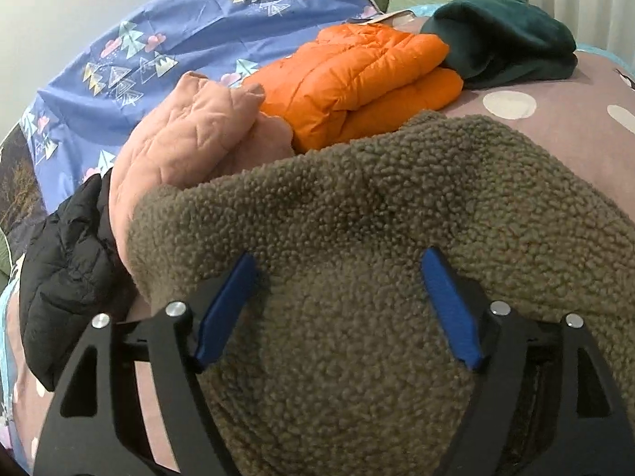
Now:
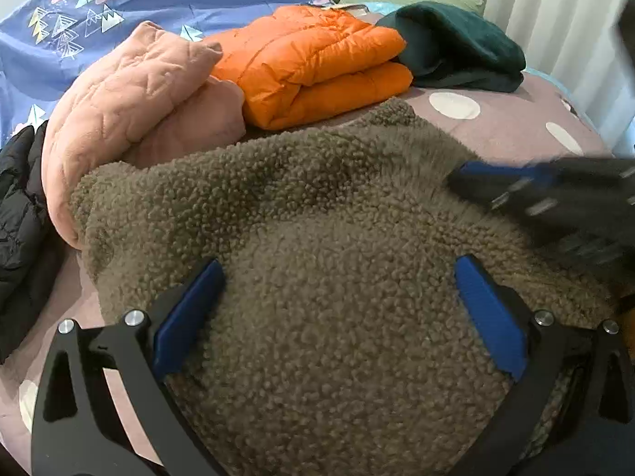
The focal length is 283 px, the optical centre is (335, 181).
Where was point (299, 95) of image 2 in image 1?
[347, 120]
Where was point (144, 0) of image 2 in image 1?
[193, 41]
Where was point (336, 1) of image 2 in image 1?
[384, 10]
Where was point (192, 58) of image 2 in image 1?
[235, 105]
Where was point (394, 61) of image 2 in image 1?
[442, 66]
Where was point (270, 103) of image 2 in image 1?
[318, 133]
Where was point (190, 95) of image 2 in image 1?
[240, 137]
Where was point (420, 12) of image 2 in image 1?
[457, 11]
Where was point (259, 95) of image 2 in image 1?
[306, 127]
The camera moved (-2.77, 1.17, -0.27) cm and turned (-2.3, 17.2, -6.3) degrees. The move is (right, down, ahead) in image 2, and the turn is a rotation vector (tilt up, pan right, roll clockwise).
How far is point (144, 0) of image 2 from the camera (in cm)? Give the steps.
In image 1: (193, 41)
Lens distortion: too large to triangulate
Estimated depth ≈ 60.4 cm
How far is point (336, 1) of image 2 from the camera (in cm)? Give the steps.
In image 1: (384, 10)
Lens distortion: too large to triangulate
Estimated depth ≈ 105.0 cm
